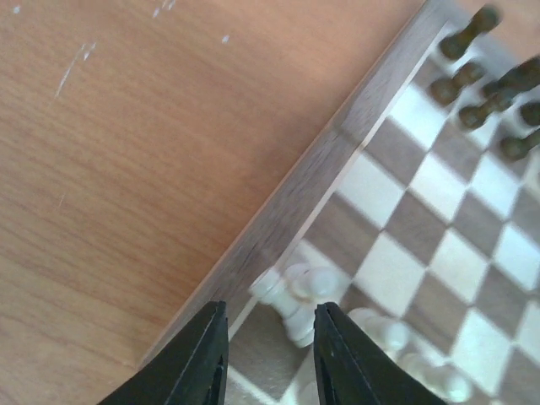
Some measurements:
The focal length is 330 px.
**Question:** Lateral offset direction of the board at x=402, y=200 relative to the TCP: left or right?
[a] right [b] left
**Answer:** [a]

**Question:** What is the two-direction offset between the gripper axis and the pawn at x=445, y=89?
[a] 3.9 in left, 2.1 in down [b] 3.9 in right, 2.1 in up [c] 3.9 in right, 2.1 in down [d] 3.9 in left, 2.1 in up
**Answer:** [b]

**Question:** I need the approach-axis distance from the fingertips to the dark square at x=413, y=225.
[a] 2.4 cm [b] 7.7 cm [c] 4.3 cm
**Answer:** [b]

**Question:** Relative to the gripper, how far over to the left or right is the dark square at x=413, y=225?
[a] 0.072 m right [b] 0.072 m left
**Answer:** [a]

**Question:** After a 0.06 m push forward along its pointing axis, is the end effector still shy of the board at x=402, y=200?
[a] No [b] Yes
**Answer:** [b]

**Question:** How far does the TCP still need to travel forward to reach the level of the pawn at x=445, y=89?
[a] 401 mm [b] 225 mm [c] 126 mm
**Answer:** [c]

